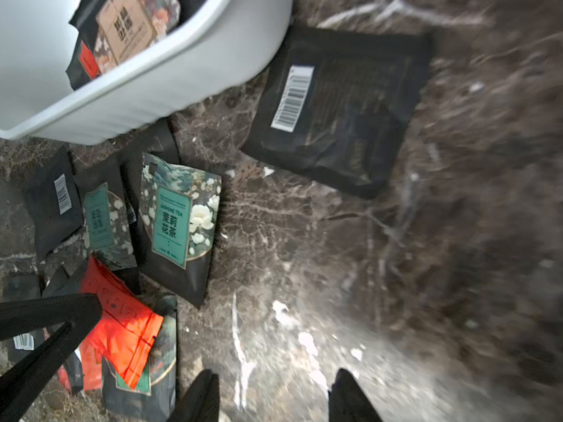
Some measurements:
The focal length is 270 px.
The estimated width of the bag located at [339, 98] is 9 centimetres.
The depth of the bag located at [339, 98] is 15 centimetres.
